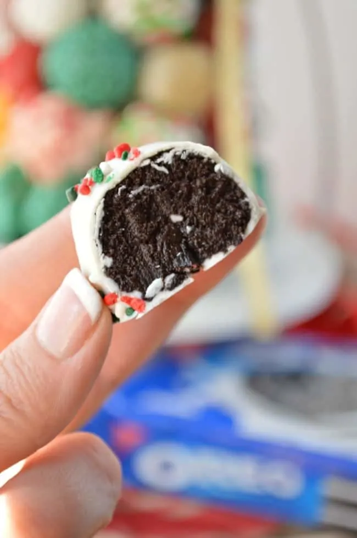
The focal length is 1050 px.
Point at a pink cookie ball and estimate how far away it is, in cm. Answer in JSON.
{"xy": [54, 137], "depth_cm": 31.0}
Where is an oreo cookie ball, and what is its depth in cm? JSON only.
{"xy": [91, 65], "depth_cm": 30.9}
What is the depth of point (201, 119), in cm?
33.3
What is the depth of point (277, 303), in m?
0.34
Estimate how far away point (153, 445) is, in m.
0.33
